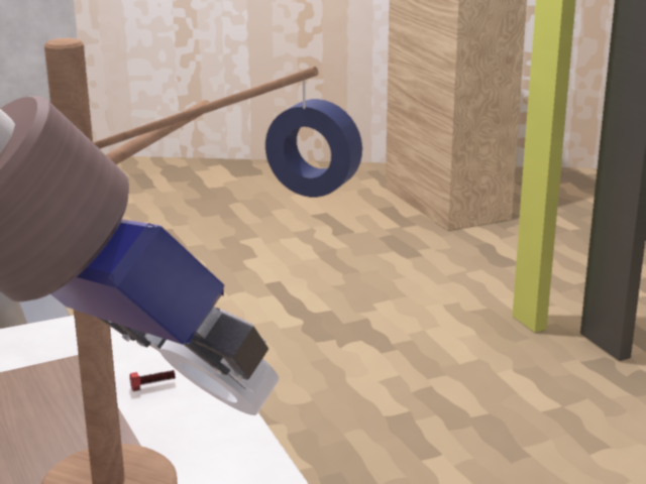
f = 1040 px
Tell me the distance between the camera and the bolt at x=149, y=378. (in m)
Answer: 0.973
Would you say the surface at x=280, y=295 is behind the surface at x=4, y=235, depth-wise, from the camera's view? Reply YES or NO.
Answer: YES
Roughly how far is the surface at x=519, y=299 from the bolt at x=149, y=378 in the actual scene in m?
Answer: 1.689
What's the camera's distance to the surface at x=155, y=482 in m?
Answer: 0.814
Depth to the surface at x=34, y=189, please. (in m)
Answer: 0.387
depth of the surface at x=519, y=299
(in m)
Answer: 2.536
